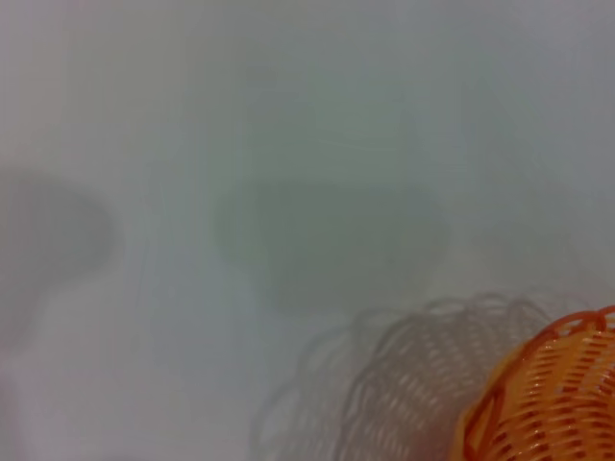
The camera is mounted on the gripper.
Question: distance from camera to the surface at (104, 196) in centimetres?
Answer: About 18.6 cm from the camera.

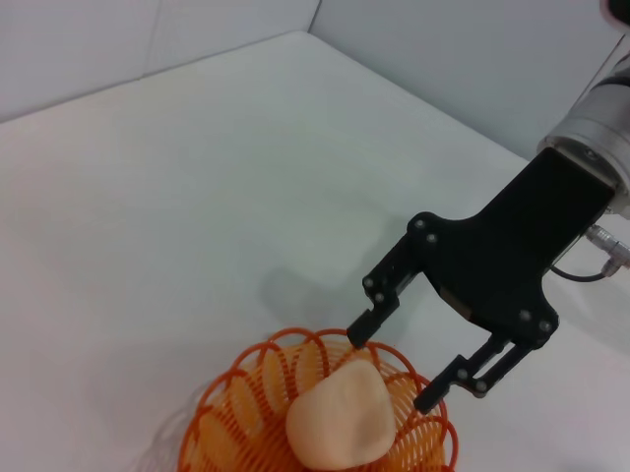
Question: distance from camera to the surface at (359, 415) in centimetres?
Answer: About 32.8 cm from the camera.

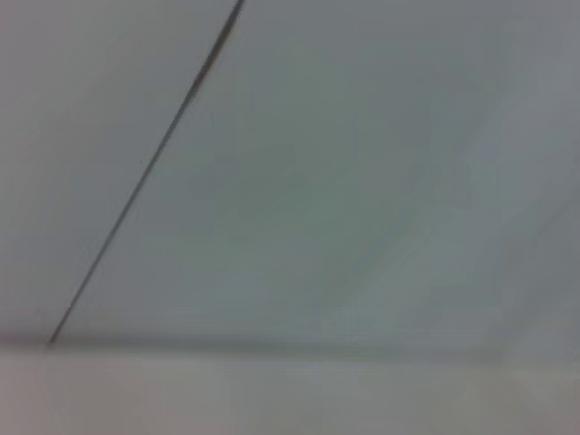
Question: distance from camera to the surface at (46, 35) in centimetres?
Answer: About 35.9 cm from the camera.

